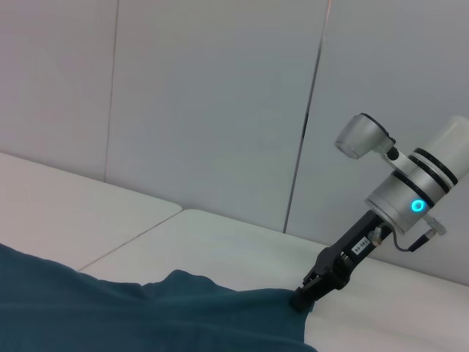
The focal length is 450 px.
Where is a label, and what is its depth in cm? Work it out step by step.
Location: (360, 246)
Opposite edges: (354, 252), (367, 239)
Apparent span = sqrt((367 - 354)^2 + (252 - 239)^2) = 18 px
Actual span: about 2.0 cm
Distance from the camera = focal length * actual span / apparent span = 450 * 2.0 / 18 = 50.0 cm
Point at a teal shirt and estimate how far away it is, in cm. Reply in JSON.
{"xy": [57, 309], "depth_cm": 47.5}
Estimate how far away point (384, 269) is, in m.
0.734
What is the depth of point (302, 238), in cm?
80.9
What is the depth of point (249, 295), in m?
0.551
